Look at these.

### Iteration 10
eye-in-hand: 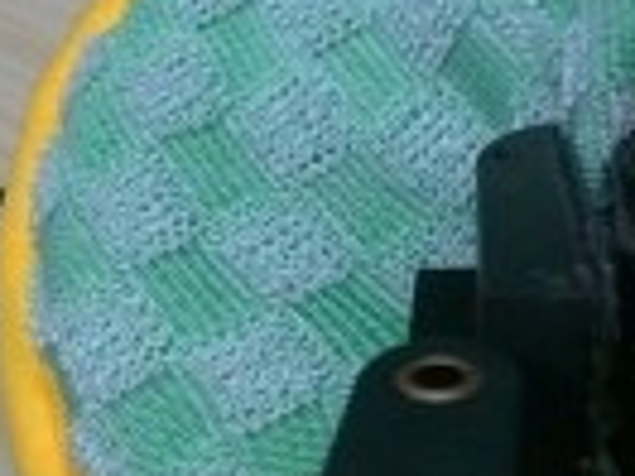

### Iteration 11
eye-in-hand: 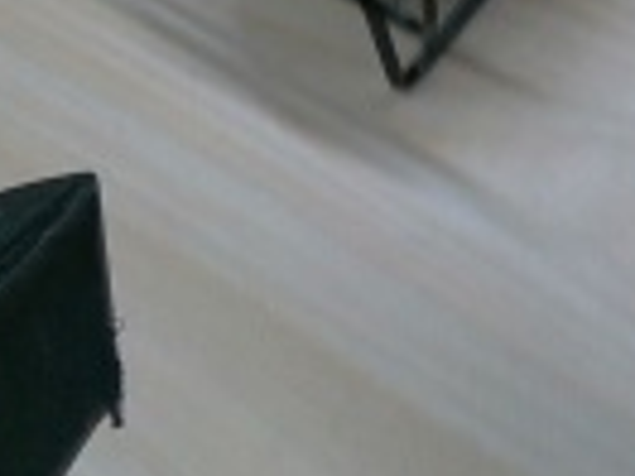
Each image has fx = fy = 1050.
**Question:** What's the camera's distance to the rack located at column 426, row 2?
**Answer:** I'd estimate 25.3 cm.

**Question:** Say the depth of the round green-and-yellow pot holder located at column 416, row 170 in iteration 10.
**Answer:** 11.2 cm.

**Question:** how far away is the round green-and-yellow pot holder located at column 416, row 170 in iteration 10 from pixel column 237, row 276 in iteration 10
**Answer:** Straight line: 2.2 cm.

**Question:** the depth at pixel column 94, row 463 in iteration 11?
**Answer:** It's 24.3 cm away.

